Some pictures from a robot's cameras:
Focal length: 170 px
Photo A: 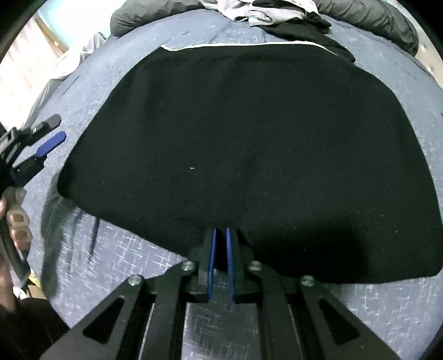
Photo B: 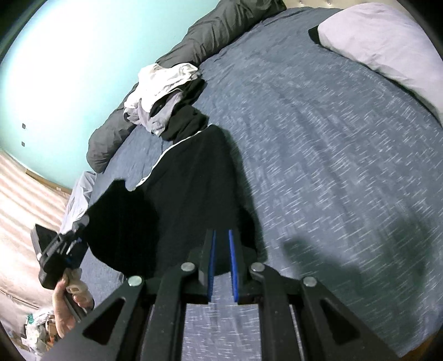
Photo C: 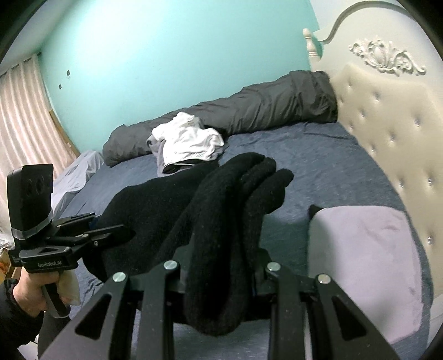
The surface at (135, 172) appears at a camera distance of 100.5 centimetres.
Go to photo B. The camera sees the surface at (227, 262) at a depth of 19.5 centimetres.
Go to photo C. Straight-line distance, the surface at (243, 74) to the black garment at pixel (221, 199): 116.9 centimetres.
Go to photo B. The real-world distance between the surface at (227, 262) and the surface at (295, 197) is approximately 11.4 centimetres.
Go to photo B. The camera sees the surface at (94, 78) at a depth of 82.5 centimetres.
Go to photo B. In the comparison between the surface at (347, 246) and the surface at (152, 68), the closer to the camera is the surface at (347, 246).
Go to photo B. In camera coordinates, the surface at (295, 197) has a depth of 18.8 centimetres.
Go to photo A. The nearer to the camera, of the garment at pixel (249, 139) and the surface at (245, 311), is the surface at (245, 311).
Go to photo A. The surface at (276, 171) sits 12.5 centimetres from the camera.
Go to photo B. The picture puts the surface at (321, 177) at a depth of 17.4 centimetres.
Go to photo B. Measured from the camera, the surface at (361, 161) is 14.2 centimetres away.
